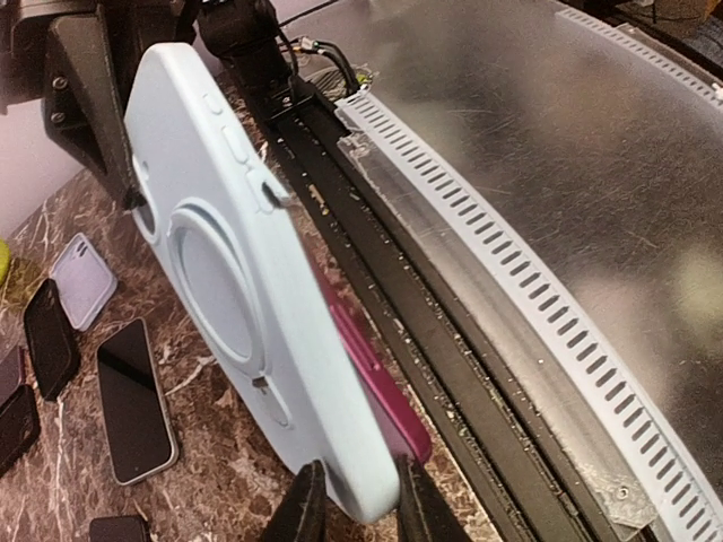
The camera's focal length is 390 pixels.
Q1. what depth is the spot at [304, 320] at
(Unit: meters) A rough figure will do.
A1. Roughly 0.08 m.

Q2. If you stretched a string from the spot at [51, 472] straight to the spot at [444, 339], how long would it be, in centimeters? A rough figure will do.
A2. Roughly 40 cm.

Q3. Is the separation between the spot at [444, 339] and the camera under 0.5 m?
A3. Yes.

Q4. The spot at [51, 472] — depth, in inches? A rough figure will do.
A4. Roughly 11 in.

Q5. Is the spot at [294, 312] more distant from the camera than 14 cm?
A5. No.

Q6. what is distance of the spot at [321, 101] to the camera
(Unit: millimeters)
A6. Roughly 424 mm.

